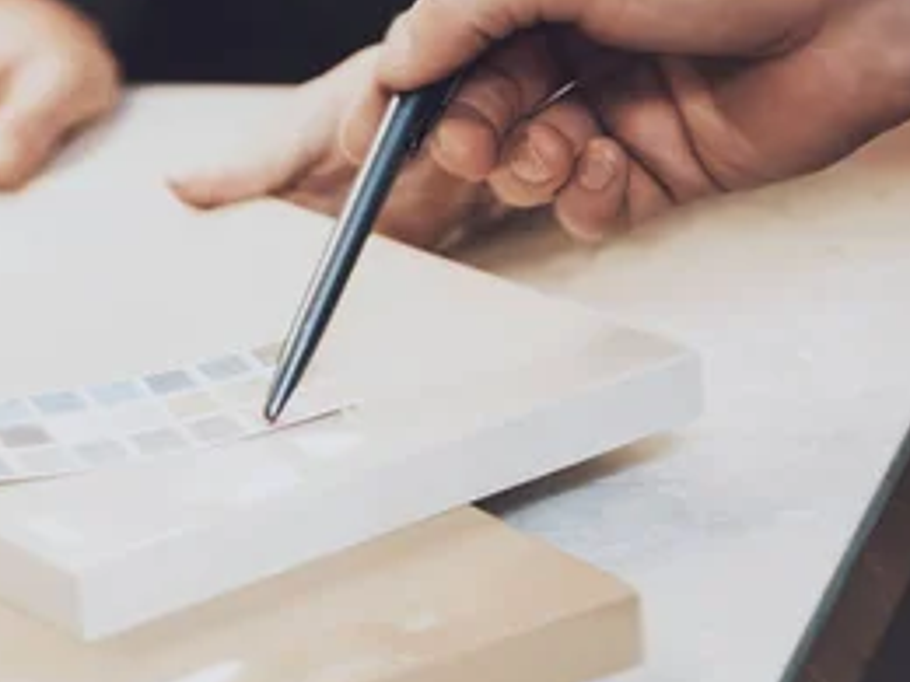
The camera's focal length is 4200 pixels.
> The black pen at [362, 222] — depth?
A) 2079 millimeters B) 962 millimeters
B)
